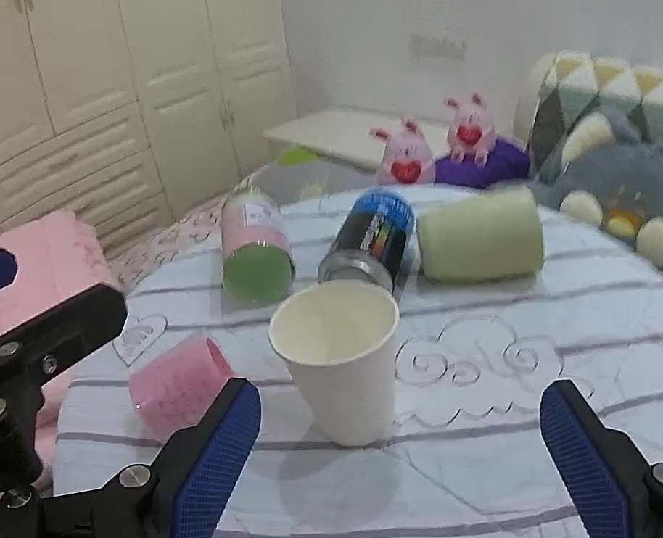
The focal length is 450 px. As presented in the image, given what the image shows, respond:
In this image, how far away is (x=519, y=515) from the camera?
20.4 centimetres

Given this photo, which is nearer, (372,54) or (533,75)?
(533,75)

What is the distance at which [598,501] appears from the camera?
7.1cm

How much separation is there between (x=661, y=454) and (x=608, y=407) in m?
0.052

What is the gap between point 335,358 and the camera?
28.6cm

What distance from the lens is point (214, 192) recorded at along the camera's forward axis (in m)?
2.111

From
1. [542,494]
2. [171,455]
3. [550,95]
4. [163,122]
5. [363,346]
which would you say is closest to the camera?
[171,455]

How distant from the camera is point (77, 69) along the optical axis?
1493 mm

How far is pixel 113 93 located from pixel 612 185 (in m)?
1.825

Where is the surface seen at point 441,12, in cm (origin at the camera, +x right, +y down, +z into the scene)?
(33.7, -85.4, 127.6)

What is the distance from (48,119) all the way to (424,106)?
1.513 m

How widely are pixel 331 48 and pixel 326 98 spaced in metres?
0.254

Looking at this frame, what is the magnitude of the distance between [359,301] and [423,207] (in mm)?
270

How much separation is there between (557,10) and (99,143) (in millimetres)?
1766

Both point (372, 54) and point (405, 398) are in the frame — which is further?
point (372, 54)

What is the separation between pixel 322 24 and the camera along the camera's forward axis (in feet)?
5.766

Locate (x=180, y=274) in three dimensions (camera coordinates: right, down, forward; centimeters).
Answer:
(-16.8, 0.6, 47.8)

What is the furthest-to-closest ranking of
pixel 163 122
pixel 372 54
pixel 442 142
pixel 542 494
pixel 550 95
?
pixel 163 122 → pixel 372 54 → pixel 442 142 → pixel 550 95 → pixel 542 494

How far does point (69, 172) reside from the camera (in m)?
1.633

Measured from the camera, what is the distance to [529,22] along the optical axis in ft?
3.453

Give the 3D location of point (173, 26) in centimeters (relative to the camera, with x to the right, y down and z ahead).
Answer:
(-72.9, -104.4, 166.6)

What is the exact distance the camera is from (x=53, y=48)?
138.5 cm

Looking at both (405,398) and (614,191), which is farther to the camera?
(614,191)
